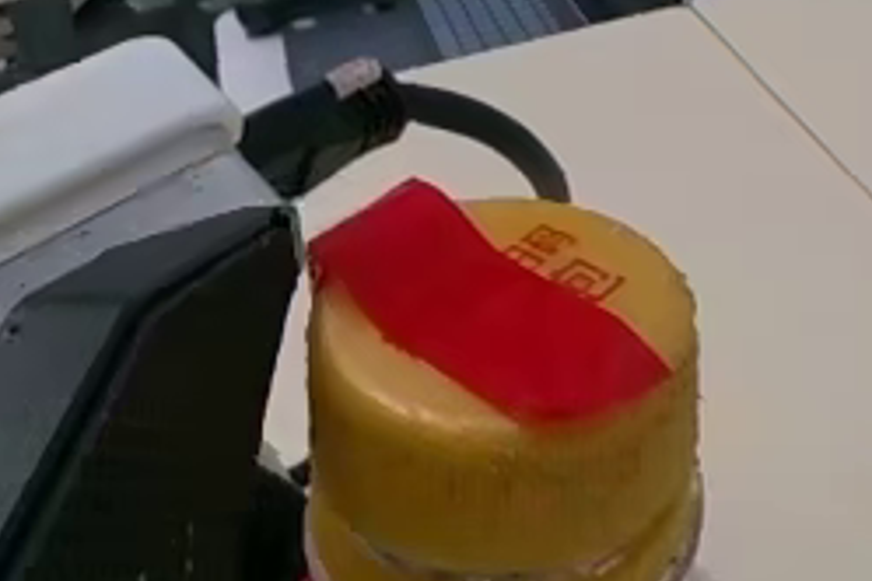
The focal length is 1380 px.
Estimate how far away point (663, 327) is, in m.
0.096
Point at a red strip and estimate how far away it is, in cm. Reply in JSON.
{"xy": [527, 344], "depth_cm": 9.2}
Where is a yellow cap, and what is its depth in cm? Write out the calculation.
Pixel: (481, 530)
Edges: (313, 428), (695, 428)
Apparent size = 695 - 313 = 382 px
Physical size ≈ 2.6 cm
Depth = focal length · physical size / apparent size = 1380 · 2.6 / 382 = 9.4 cm
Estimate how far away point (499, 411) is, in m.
0.089
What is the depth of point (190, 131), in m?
0.151
